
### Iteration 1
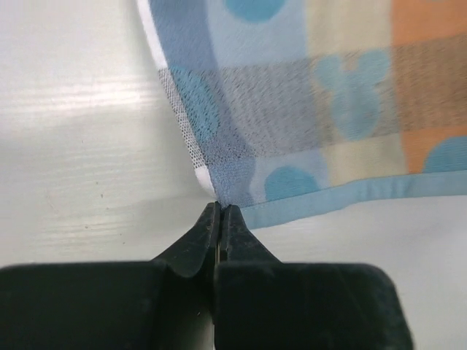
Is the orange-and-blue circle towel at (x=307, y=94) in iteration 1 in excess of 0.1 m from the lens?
Yep
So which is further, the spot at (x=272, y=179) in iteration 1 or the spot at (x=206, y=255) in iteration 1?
Measured from the camera, the farther of the spot at (x=272, y=179) in iteration 1 and the spot at (x=206, y=255) in iteration 1 is the spot at (x=272, y=179) in iteration 1.

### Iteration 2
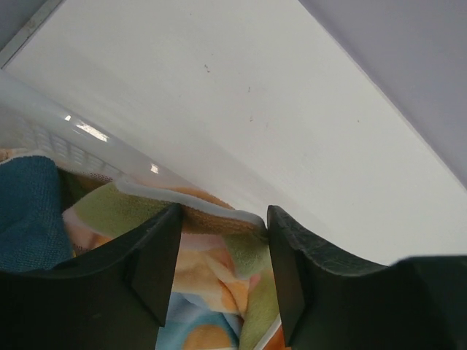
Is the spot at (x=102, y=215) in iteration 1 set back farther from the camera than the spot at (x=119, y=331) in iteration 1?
Yep
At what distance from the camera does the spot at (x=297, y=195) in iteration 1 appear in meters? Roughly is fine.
The spot at (x=297, y=195) in iteration 1 is at a depth of 0.19 m.
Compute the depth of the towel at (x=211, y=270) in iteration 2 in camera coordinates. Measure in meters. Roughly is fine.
Relative to the camera, the towel at (x=211, y=270) in iteration 2 sits at a depth of 0.24 m.
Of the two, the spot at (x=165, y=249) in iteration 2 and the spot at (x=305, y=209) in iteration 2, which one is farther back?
Looking at the spot at (x=165, y=249) in iteration 2 and the spot at (x=305, y=209) in iteration 2, the one further back is the spot at (x=305, y=209) in iteration 2.
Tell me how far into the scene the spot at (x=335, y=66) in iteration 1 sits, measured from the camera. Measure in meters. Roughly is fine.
The distance between the camera and the spot at (x=335, y=66) in iteration 1 comes out to 0.18 m.
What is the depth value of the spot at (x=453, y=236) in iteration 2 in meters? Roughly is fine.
The spot at (x=453, y=236) in iteration 2 lies at roughly 0.42 m from the camera.
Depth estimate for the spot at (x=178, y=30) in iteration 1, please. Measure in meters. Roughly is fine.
The depth at the spot at (x=178, y=30) in iteration 1 is 0.16 m.
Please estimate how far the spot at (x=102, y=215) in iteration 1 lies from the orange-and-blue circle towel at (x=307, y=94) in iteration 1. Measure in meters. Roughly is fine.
From the spot at (x=102, y=215) in iteration 1 to the orange-and-blue circle towel at (x=307, y=94) in iteration 1 it is 0.15 m.
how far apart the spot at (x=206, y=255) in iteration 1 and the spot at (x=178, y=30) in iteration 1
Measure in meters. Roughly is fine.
distance from the spot at (x=206, y=255) in iteration 1 to the spot at (x=178, y=30) in iteration 1 is roughly 0.13 m
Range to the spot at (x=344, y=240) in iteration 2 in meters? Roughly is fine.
The distance between the lens and the spot at (x=344, y=240) in iteration 2 is 0.35 m.
